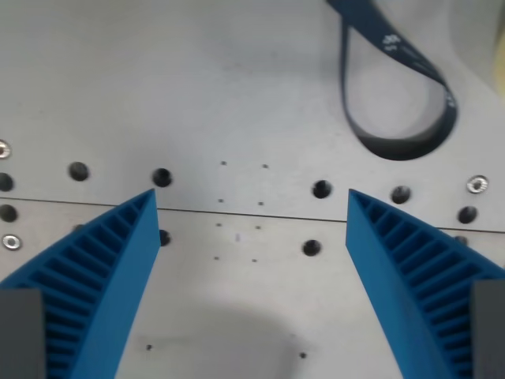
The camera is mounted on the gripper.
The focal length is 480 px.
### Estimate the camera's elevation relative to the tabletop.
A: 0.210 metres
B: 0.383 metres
B

